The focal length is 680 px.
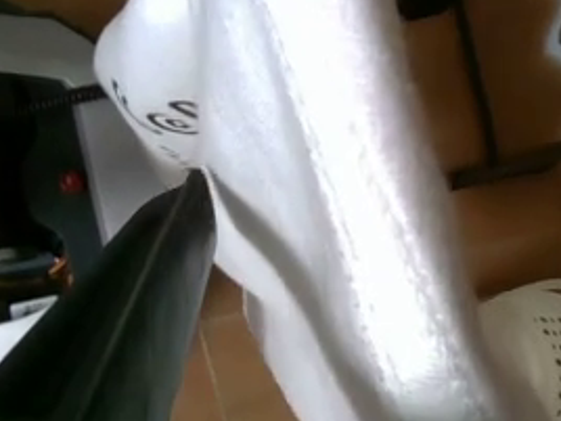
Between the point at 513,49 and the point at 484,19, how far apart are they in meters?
0.08

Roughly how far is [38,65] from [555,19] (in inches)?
34.63

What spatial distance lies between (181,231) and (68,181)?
84.6 centimetres

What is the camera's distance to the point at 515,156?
117.4 cm

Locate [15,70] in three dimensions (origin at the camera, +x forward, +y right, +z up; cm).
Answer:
(93.1, -32.5, 17.5)

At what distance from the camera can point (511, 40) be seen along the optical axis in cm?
121.1

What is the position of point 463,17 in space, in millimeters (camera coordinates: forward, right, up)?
(1207, 334, 353)

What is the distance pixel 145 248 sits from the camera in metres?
0.12

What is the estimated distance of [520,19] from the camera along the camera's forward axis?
1.21m

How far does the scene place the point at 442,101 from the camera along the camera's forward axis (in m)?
1.21

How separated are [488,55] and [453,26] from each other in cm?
8.5

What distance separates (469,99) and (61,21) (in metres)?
0.68

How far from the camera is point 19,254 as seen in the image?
3.161 feet

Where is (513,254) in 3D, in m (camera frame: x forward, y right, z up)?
(1.232, 0.443, -0.084)

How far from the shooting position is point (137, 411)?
0.11 meters

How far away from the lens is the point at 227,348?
46.63 inches

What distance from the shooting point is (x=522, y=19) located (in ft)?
3.97
